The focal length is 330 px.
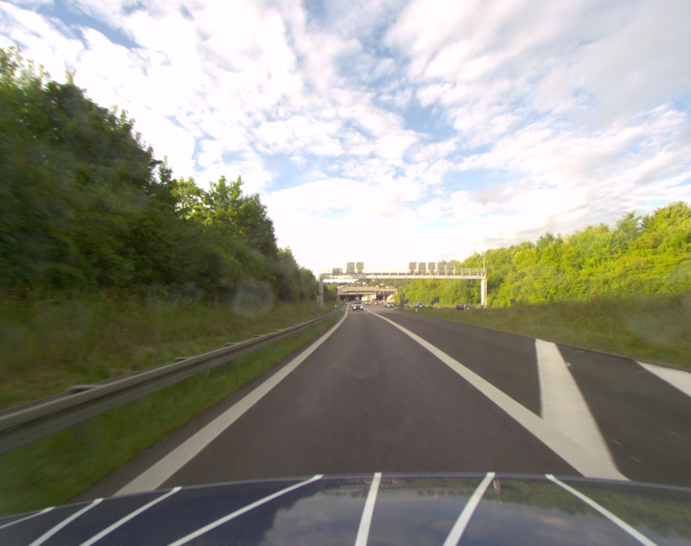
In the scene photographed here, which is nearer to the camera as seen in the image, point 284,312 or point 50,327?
point 50,327

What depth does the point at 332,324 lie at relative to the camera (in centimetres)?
2508

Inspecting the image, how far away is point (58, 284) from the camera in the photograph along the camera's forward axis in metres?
10.1

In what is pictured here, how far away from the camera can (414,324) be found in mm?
21326

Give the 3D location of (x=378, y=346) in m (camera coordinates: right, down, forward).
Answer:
(1.28, 2.71, 11.98)

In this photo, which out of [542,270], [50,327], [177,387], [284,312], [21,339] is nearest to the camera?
[177,387]

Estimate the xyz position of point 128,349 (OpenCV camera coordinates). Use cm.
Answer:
(-542, 198, 893)

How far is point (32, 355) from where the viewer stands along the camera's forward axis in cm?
663

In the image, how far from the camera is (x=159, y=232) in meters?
13.7

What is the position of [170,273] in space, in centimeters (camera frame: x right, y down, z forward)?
(-687, 11, 1422)

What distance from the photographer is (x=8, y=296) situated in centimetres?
832

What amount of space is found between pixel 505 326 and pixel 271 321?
45.0 ft

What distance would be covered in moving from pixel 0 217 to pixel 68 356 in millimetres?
3620

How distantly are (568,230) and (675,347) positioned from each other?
72379 mm

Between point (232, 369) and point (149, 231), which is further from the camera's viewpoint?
point (149, 231)

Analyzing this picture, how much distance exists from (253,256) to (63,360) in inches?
595

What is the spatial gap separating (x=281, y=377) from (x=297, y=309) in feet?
85.8

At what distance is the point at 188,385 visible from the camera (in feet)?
18.0

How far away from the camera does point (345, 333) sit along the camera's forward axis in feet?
58.2

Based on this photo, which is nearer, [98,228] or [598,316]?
[98,228]

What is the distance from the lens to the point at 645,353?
24.6 feet

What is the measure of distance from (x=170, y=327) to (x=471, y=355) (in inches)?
372

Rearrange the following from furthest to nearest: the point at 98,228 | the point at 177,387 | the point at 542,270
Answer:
the point at 542,270, the point at 98,228, the point at 177,387
